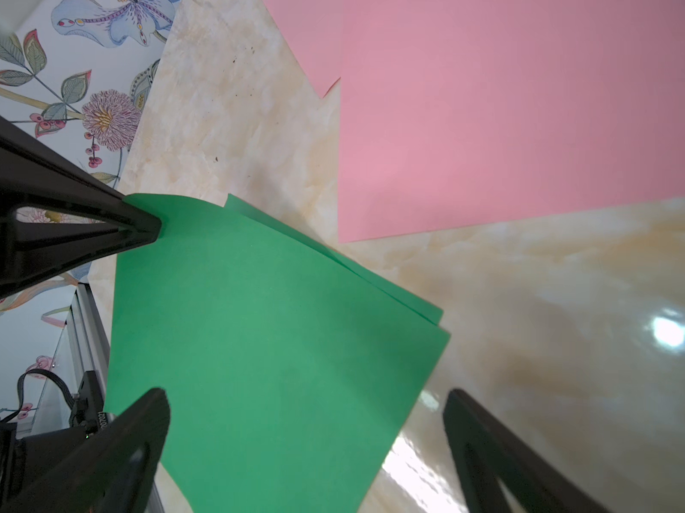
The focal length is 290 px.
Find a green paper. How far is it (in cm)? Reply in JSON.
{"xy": [291, 360], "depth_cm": 16.0}
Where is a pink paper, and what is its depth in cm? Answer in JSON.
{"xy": [516, 109], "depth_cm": 11.6}
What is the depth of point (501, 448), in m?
0.07
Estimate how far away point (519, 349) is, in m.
0.10
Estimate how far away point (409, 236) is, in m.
0.14
